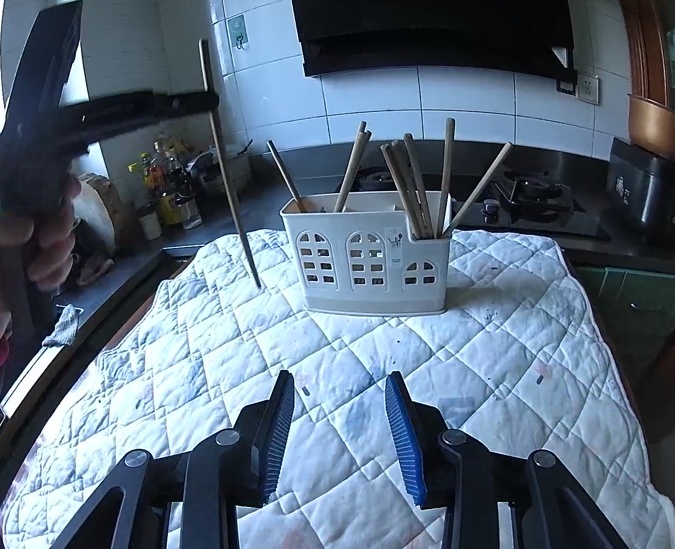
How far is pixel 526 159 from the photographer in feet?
2.888

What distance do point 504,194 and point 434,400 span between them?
70.5cm

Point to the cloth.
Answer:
(515,342)

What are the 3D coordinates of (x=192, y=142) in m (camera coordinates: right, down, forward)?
(-0.615, -0.578, 1.150)

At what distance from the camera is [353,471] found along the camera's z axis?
22.8 cm

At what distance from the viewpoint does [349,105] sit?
0.973 metres

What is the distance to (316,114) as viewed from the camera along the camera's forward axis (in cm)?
101.5

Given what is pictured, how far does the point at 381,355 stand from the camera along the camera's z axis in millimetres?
338

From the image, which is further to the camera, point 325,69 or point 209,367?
point 325,69

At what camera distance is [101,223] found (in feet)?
2.383

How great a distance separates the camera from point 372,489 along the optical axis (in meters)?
0.211

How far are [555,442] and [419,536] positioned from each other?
15.3 cm

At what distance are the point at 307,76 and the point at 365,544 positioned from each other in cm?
112.6

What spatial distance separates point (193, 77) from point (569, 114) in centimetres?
142.1

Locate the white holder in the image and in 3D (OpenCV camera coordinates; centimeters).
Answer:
[368,261], at (3.6, -1.5, 35.8)

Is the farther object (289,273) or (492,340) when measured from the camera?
(289,273)

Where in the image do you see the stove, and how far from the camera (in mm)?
(530, 200), 697 mm

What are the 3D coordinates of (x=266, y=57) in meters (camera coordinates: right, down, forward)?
(-0.255, -0.800, 0.917)

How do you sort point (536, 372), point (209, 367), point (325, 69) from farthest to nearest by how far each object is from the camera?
point (325, 69)
point (209, 367)
point (536, 372)

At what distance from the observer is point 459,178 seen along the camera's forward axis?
0.936 metres
